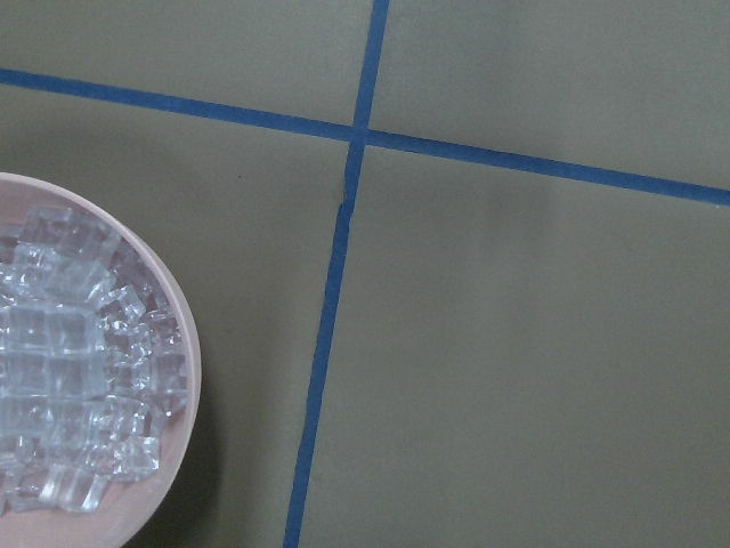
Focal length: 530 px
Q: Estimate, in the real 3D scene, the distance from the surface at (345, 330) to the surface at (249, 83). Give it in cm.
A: roughly 17.2 cm
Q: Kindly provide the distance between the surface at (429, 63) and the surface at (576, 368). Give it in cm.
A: I'd say 22.3 cm.
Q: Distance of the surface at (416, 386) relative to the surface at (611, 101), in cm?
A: Just about 22.7 cm.
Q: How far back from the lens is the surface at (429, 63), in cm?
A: Roughly 34.3 cm from the viewpoint.
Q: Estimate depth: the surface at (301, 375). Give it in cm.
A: 34.7 cm, roughly.
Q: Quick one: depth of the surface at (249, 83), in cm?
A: Looks like 34.1 cm.
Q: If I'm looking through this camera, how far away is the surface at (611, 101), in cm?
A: Roughly 34.6 cm from the viewpoint.
